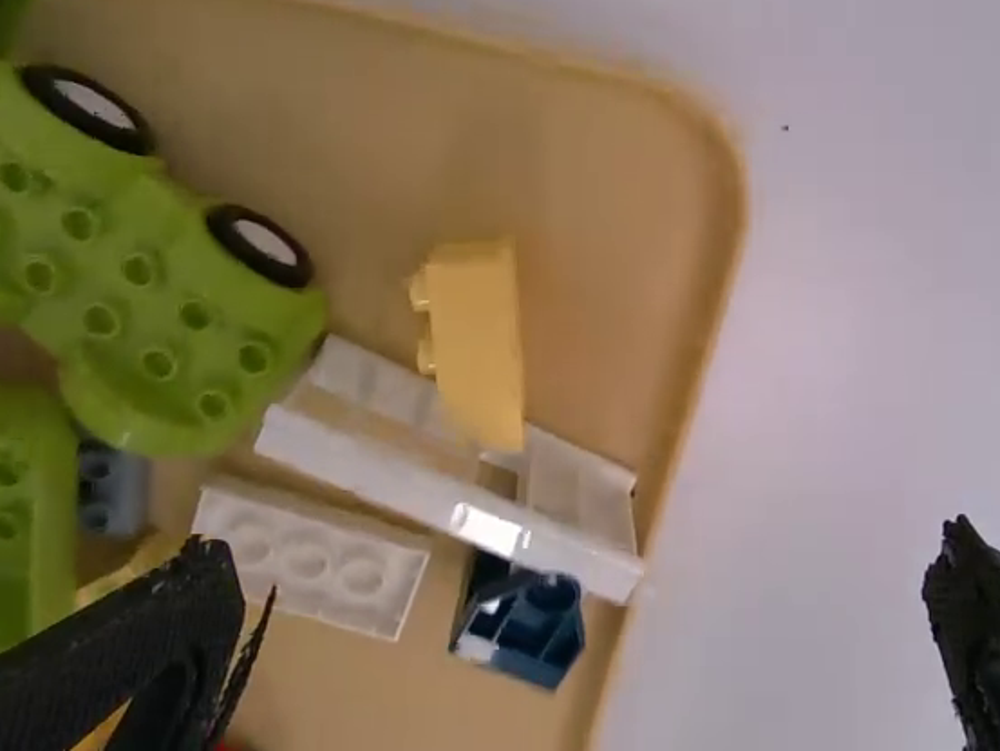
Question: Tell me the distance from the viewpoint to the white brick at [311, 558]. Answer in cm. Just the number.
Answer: 20.5

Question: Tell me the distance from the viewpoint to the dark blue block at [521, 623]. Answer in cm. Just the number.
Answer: 18.8

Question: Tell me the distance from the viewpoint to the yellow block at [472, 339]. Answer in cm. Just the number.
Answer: 17.2

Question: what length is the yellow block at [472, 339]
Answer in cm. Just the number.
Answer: 5.0

